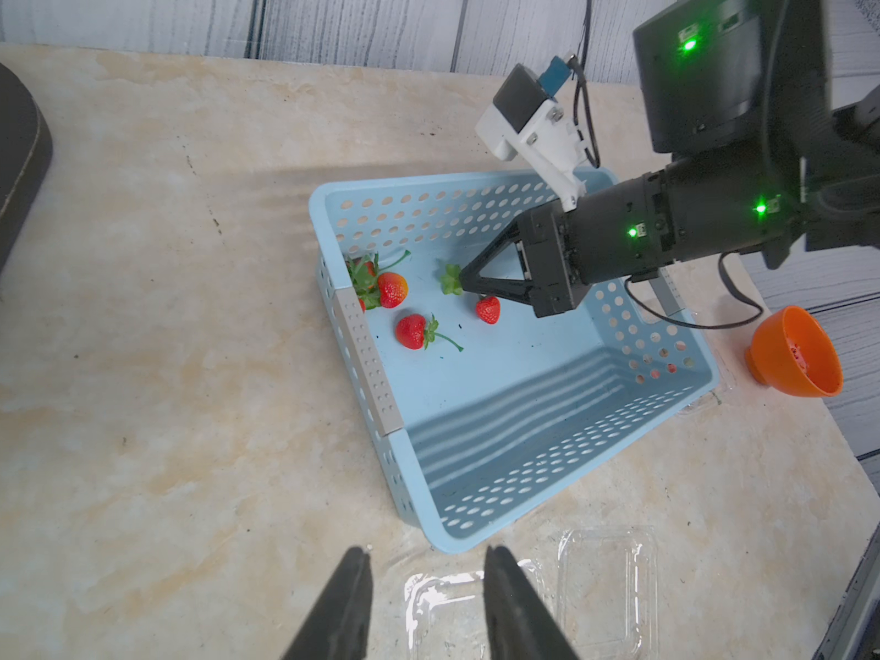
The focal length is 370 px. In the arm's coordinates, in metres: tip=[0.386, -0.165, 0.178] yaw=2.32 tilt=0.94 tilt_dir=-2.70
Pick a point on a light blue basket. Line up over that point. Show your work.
Light blue basket: at (491, 422)
Where the gripper would land: (315, 529)
Gap right in the picture: about 0.133 m
Gap up in the picture: about 0.071 m
Picture right, in the arm's axes = (cos(yaw), sin(yaw)) = (cos(2.32), sin(2.32)) = (-0.681, 0.732)
Picture up, in the arm's axes = (-sin(yaw), cos(yaw)) = (-0.732, -0.681)
Move = gap right * picture right + gap up * picture up = 0.133 * (-0.681, 0.732) + 0.071 * (-0.732, -0.681) = (-0.143, 0.049) m
New position = tip + move = (0.386, -0.165) + (-0.143, 0.049) = (0.243, -0.116) m
Length of the move = sqrt((-0.143)^2 + 0.049^2) = 0.151 m
Lined up to begin with (within 0.02 m)? 0.151 >= 0.02, so no
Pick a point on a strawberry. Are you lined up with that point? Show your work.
Strawberry: at (488, 308)
Where the gripper would land: (315, 529)
Gap right in the picture: about 0.127 m
Gap up in the picture: about 0.159 m
Picture right, in the arm's axes = (cos(yaw), sin(yaw)) = (cos(2.32), sin(2.32)) = (-0.681, 0.732)
Picture up, in the arm's axes = (-sin(yaw), cos(yaw)) = (-0.732, -0.681)
Move = gap right * picture right + gap up * picture up = 0.127 * (-0.681, 0.732) + 0.159 * (-0.732, -0.681) = (-0.203, -0.015) m
New position = tip + move = (0.386, -0.165) + (-0.203, -0.015) = (0.183, -0.180) m
Length of the move = sqrt((-0.203)^2 + (-0.015)^2) = 0.204 m
Lined up (within 0.02 m)? 0.204 >= 0.02, so no
